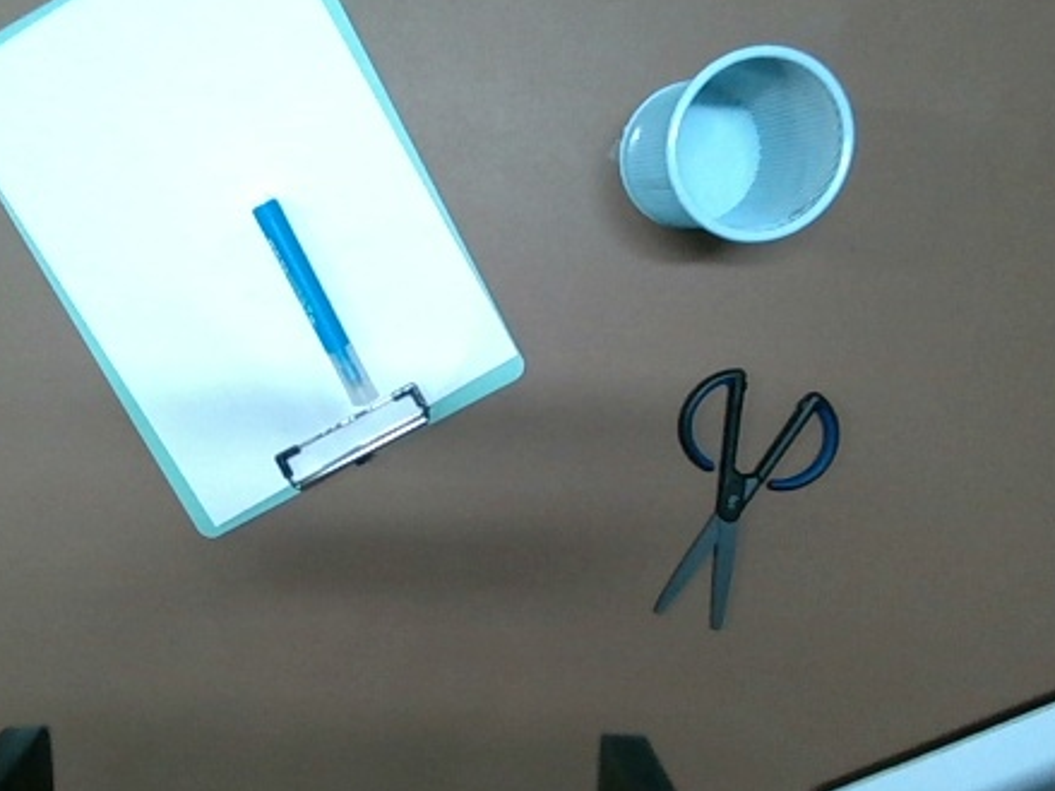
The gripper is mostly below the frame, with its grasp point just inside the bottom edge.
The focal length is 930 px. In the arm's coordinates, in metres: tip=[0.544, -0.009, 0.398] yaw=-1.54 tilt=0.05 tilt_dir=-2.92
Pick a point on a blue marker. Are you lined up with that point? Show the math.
Blue marker: at (275, 224)
Going straight down, the gripper lands at: (364, 413)
Offset right in the image: about -0.049 m
Offset up in the image: about 0.110 m
Image right, in the arm's axes = (cos(yaw), sin(yaw)) = (cos(-1.54), sin(-1.54)) = (0.031, -1.000)
Image up, in the arm's axes = (-sin(yaw), cos(yaw)) = (1.000, 0.031)
Move = offset right * image right + offset up * image up = -0.049 * (0.031, -1.000) + 0.110 * (1.000, 0.031) = (0.108, 0.052) m
Target = tip + move = (0.544, -0.009) + (0.108, 0.052) = (0.652, 0.043) m
Distance to move = sqrt(0.108^2 + 0.052^2) = 0.120 m
Lined up (within 0.02 m)? 0.120 >= 0.02, so no
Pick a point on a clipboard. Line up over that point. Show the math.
Clipboard: at (200, 85)
Going straight down, the gripper lands at: (364, 413)
Offset right in the image: about -0.089 m
Offset up in the image: about 0.188 m
Image right, in the arm's axes = (cos(yaw), sin(yaw)) = (cos(-1.54), sin(-1.54)) = (0.031, -1.000)
Image up, in the arm's axes = (-sin(yaw), cos(yaw)) = (1.000, 0.031)
Move = offset right * image right + offset up * image up = -0.089 * (0.031, -1.000) + 0.188 * (1.000, 0.031) = (0.185, 0.095) m
Target = tip + move = (0.544, -0.009) + (0.185, 0.095) = (0.729, 0.086) m
Distance to move = sqrt(0.185^2 + 0.095^2) = 0.208 m
Lined up to begin with (within 0.02 m)? 0.208 >= 0.02, so no
